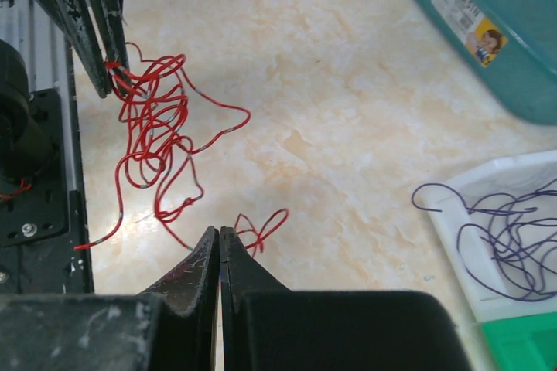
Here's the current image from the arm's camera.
the teal plastic tub at pixel (500,32) forward distance from tips along the gripper's axis: 27 cm
hand lateral shift for the teal plastic tub at pixel (500,32): right by 29 cm
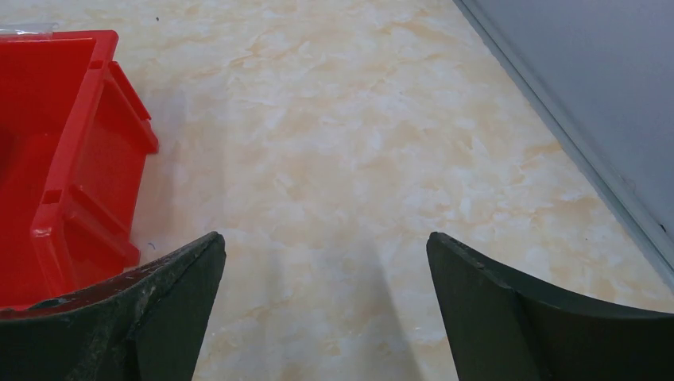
the red bin at pixel (78,140) forward distance from tips along the gripper's axis: 5 cm
hand lateral shift for the red bin at pixel (78,140): left by 12 cm
